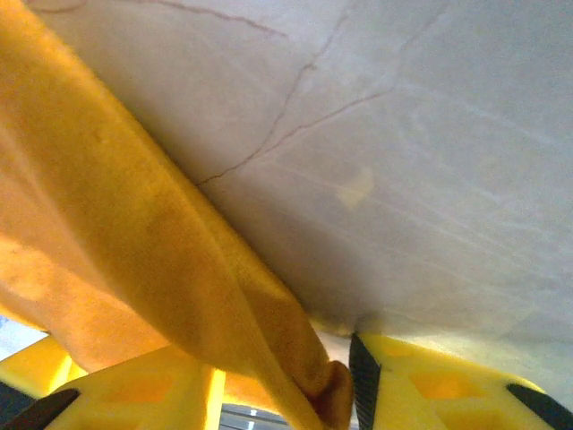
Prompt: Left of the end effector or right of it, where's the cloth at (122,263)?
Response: Relative to the gripper, the cloth at (122,263) is on the left.

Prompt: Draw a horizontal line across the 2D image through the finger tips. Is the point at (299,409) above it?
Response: No.

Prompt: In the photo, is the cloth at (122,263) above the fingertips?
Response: Yes.

